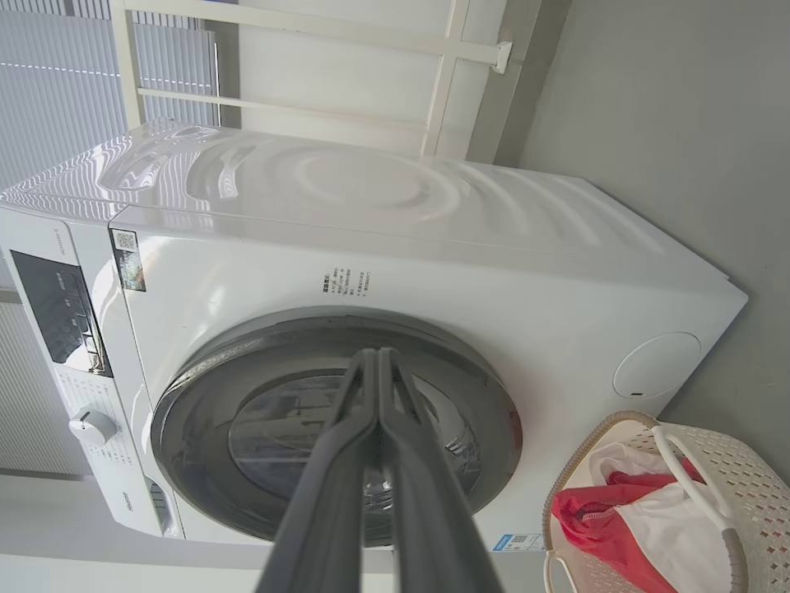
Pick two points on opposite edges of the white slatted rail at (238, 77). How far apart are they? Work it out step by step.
Real size ≈ 87.4 cm
Edges: (120, 77), (452, 77)
Apparent size = 452 − 120 = 332 px
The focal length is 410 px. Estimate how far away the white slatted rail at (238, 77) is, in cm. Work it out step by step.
Distance = focal length × real size / apparent size = 410 × 87.4 / 332 = 107.9 cm
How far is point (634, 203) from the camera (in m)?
0.667
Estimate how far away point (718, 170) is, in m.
0.521
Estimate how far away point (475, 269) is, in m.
0.413
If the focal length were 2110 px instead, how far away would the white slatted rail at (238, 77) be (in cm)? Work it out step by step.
Distance = focal length × real size / apparent size = 2110 × 87.4 / 332 = 555.5 cm
